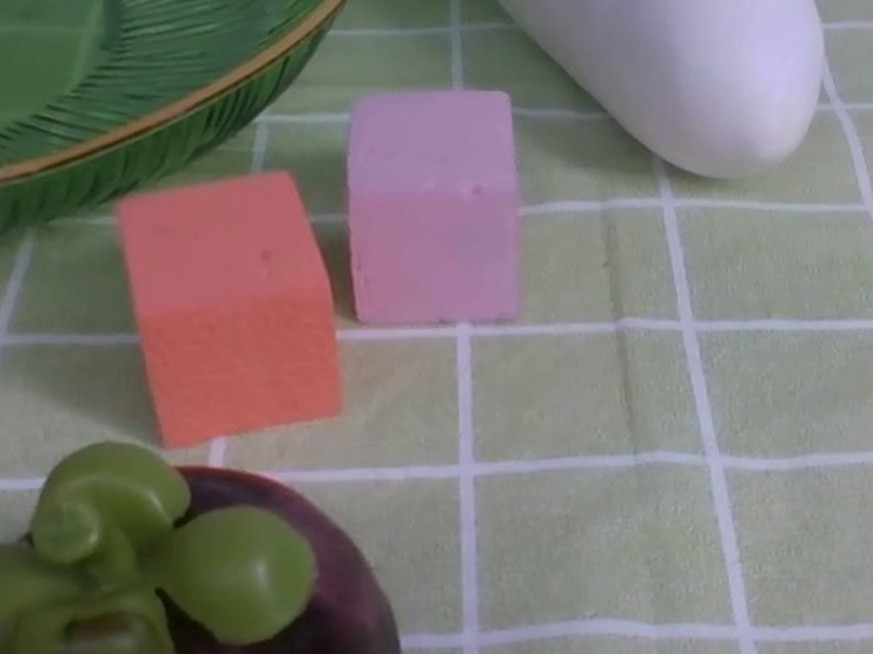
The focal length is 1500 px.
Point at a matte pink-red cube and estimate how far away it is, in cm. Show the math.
Location: (429, 144)
Edges: (432, 93), (436, 323)
Apparent size = √((436 - 432)² + (323 - 93)²) = 230 px
Actual size ≈ 4.7 cm
Distance from the camera = focal length · actual size / apparent size = 1500 · 4.7 / 230 = 30.7 cm
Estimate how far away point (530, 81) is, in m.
0.379
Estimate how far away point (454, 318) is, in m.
0.314
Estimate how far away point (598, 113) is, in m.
0.369
